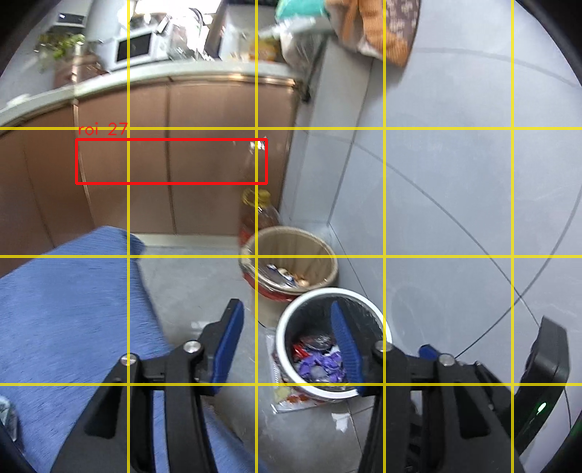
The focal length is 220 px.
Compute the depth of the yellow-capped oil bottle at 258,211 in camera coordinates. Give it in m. It's about 0.79 metres away.
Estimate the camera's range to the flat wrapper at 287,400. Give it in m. 0.53 metres, roughly.
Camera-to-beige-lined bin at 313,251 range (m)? 0.75 metres from the camera.
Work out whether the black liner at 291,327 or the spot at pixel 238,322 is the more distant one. The black liner at 291,327.
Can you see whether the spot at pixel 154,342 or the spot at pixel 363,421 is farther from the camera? The spot at pixel 363,421 is farther.
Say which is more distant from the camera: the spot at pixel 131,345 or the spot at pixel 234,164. That would be the spot at pixel 234,164.
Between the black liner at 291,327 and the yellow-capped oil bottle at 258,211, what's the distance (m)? 0.46 metres
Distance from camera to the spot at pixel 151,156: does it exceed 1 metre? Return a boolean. False
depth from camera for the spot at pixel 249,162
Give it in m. The depth is 0.76 metres.
